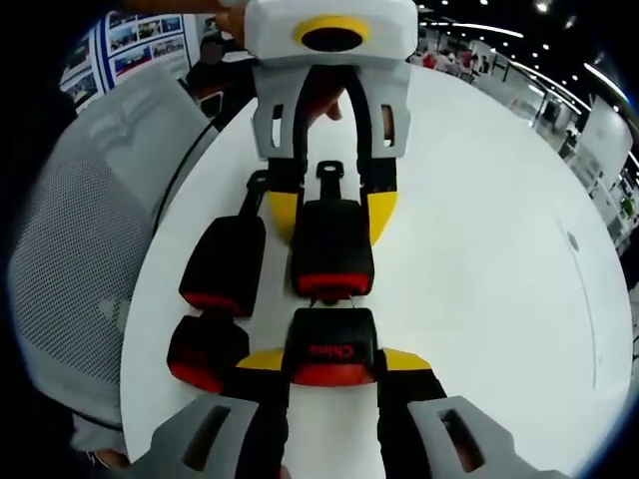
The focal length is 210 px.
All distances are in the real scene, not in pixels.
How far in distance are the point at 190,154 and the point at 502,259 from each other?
0.423m

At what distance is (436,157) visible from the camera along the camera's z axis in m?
0.249

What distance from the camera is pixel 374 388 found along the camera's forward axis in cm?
11.3

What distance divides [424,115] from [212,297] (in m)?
0.468

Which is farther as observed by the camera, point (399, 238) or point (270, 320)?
point (399, 238)

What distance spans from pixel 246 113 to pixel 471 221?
43.4 centimetres

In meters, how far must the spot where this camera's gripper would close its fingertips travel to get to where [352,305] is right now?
0.031

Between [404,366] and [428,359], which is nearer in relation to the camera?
[404,366]

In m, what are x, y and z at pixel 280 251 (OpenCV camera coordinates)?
(-0.037, 0.004, 0.169)

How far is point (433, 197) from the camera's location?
204mm

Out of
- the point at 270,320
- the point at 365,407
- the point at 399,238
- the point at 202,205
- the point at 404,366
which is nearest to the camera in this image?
the point at 404,366

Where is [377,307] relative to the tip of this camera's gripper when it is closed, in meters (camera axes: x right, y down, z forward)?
(0.033, -0.018, 0.018)

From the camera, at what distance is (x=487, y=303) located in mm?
138

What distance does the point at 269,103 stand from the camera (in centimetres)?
9.8

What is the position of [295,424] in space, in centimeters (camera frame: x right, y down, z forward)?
(-2.0, 11.4, 9.9)

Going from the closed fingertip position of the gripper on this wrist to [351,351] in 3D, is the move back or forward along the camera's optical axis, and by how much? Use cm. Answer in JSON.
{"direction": "back", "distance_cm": 2.3}

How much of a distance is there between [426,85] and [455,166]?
23.72 inches

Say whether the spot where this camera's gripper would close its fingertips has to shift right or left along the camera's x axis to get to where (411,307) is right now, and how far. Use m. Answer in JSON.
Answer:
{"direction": "right", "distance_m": 0.059}

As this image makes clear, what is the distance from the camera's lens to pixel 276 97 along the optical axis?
0.096m

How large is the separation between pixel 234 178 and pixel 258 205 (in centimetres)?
6.9

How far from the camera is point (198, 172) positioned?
239 millimetres

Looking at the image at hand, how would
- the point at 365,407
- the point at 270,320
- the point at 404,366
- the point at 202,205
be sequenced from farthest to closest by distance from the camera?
the point at 202,205 > the point at 270,320 > the point at 365,407 > the point at 404,366

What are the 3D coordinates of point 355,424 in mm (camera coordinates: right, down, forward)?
(19, 114, 99)

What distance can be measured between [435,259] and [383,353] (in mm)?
102

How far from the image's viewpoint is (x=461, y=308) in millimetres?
139

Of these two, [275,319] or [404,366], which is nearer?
[404,366]

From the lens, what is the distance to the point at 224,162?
0.246m
